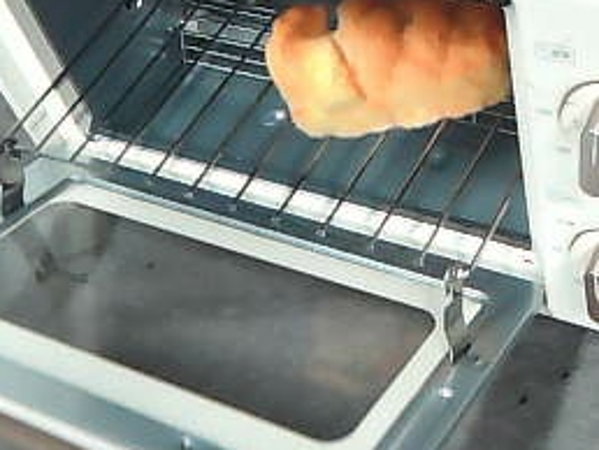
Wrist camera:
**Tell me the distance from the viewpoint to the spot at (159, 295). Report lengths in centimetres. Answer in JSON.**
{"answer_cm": 55.0}

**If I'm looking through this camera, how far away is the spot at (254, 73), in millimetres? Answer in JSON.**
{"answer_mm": 608}

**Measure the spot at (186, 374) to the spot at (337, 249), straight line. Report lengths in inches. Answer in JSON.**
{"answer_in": 3.8}

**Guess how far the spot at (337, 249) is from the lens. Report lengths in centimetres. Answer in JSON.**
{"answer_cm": 50.3}

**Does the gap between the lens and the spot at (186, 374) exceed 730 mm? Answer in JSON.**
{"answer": false}

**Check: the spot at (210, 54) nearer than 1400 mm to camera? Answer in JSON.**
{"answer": true}

